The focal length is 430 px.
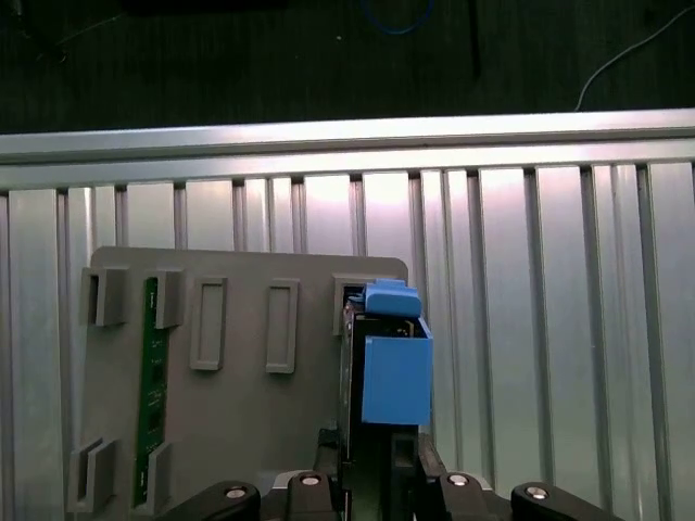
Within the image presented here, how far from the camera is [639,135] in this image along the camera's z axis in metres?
0.296

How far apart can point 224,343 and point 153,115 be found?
1025 millimetres

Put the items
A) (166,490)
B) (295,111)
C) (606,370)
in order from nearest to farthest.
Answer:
(166,490), (606,370), (295,111)

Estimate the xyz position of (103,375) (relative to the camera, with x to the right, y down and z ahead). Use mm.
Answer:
(-157, 70, 273)

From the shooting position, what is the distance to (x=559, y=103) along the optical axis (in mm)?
1140

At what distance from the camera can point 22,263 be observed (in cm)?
28.2

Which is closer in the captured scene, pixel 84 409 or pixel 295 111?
pixel 84 409

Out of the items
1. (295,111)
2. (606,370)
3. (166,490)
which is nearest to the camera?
(166,490)

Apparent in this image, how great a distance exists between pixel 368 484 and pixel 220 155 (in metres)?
0.233

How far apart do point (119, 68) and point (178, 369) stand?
1.119 meters

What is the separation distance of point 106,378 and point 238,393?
0.278 ft

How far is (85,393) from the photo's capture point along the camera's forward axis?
0.274m

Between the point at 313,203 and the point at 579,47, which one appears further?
the point at 579,47

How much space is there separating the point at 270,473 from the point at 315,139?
0.724ft

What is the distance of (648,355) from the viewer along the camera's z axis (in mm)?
294

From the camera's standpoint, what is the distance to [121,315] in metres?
0.270

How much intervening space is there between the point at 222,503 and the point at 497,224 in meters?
0.250

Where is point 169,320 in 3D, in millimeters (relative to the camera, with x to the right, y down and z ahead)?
(-109, 34, 263)

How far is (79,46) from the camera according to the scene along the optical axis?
110.1 cm

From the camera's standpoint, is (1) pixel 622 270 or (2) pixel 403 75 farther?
(2) pixel 403 75

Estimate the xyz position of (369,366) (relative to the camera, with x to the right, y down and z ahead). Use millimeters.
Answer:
(6, 29, 125)

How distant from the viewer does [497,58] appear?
3.727ft

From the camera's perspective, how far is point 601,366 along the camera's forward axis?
0.292 metres
